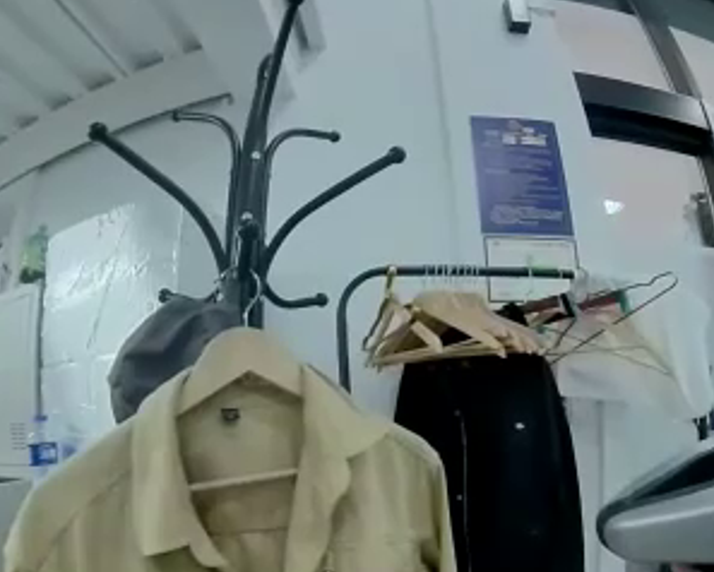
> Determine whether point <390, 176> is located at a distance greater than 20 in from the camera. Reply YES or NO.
YES
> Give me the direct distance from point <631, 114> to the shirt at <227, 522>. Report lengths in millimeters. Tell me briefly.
The vector from point <631, 114> to the shirt at <227, 522> has a length of 2197 mm.
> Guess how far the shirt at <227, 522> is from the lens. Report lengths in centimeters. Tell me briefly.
Measured from the camera, the shirt at <227, 522> is 30.4 cm away.
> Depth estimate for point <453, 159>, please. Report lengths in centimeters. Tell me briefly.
Relative to the camera, point <453, 159> sits at a depth of 120.8 cm.
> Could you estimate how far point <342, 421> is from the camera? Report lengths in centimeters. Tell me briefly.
Point <342, 421> appears at a camera distance of 34.4 cm.
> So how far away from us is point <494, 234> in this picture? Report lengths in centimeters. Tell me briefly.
Along the camera's viewing axis, point <494, 234> is 110.2 cm out.
